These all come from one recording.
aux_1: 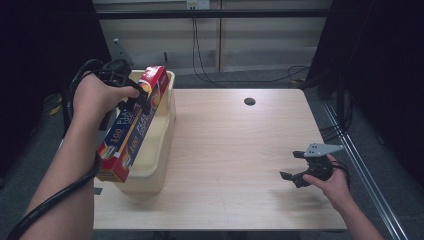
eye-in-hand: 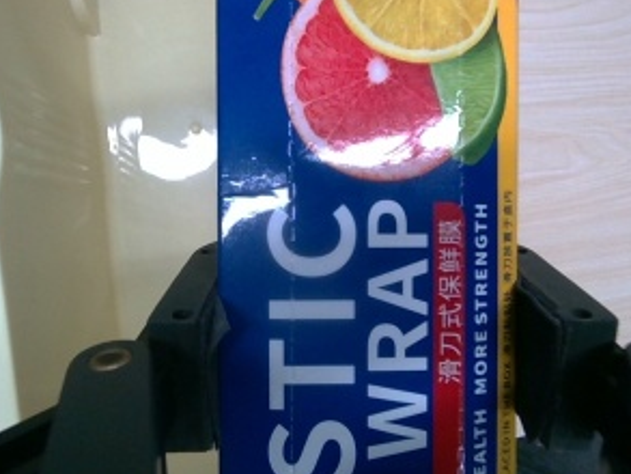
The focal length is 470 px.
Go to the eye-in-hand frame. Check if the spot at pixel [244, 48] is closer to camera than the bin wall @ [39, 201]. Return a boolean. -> true
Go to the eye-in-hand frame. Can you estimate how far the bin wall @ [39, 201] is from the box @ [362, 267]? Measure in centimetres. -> About 21.6 centimeters, straight-line.
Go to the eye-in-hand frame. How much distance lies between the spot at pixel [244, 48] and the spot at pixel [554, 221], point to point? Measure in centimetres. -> Somewhere around 39.7 centimeters.
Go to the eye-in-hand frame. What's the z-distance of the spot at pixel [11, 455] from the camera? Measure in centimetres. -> I'd estimate 6.4 centimeters.
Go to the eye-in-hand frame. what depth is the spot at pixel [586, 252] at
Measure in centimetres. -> Approximately 41.9 centimeters.
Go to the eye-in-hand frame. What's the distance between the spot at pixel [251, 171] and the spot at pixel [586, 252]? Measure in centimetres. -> I'd say 42.2 centimeters.
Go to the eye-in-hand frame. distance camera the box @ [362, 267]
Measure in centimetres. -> The box @ [362, 267] sits about 8.5 centimeters away.
